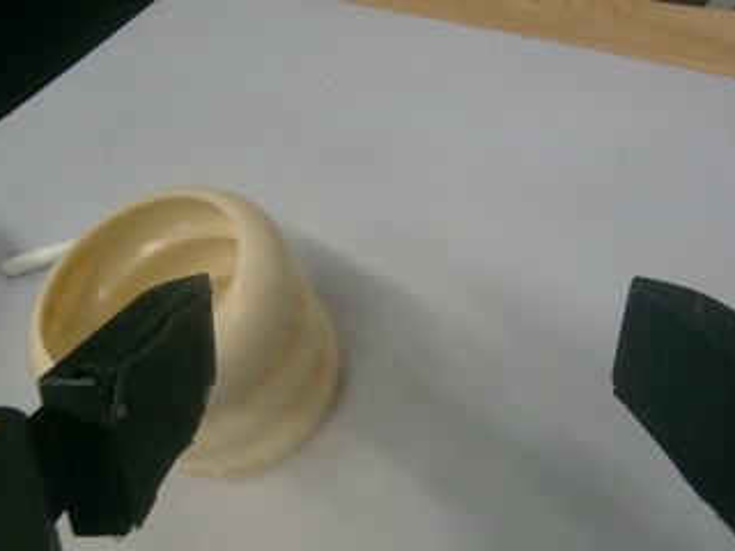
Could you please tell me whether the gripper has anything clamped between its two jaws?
No, the jaws are wide open with nothing clamped between them.

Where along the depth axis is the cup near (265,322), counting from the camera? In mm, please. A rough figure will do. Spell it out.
One hundred sixty-eight millimetres.

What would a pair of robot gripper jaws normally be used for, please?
Grasping and moving objects

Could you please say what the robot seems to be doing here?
It seems to be moving its open gripper near a cream-coloured container, perhaps to pick it up.

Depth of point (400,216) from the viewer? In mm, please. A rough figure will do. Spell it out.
Two hundred ninety-seven millimetres.

